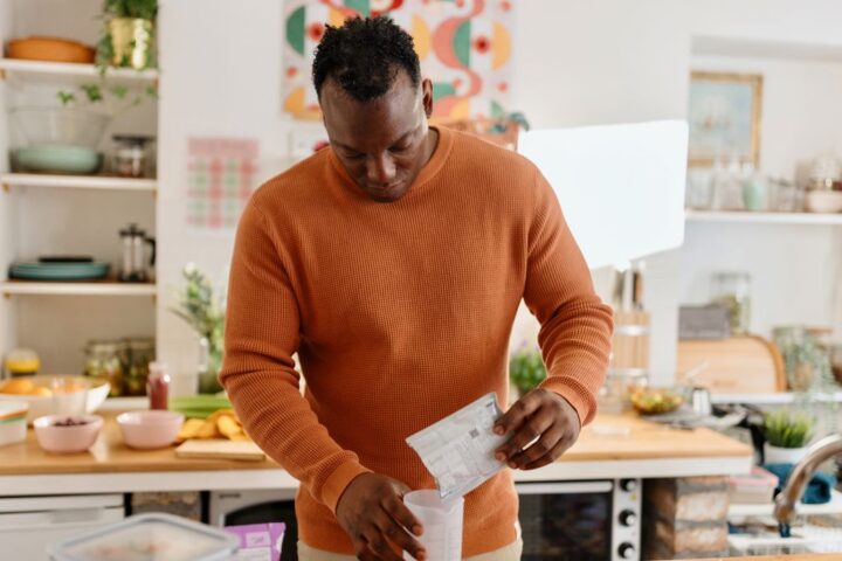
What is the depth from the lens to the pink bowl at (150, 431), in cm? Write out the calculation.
Edges: (116, 423), (184, 419)
Real size across the view ~ 18.7 cm
Size in pixels = sqrt((184 - 116)**2 + (423 - 419)**2) = 68 px
Focal length ~ 870 px
Distance from the camera = focal length * real size / size in pixels = 870 * 18.7 / 68 = 239.2 cm
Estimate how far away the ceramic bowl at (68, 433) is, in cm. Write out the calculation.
Edges: (33, 425), (102, 425)
Real size across the view ~ 18.4 cm
Size in pixels = 102 - 33 = 69 px
Distance from the camera = focal length * real size / size in pixels = 870 * 18.4 / 69 = 232.0 cm
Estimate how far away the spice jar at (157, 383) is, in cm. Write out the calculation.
Edges: (160, 362), (156, 410)
Real size across the view ~ 14.7 cm
Size in pixels = sqrt((160 - 156)**2 + (410 - 362)**2) = 48 px
Distance from the camera = focal length * real size / size in pixels = 870 * 14.7 / 48 = 266.4 cm
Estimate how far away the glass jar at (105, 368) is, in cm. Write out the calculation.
Edges: (112, 340), (112, 396)
Real size across the view ~ 19.5 cm
Size in pixels = 396 - 340 = 56 px
Distance from the camera = focal length * real size / size in pixels = 870 * 19.5 / 56 = 302.9 cm
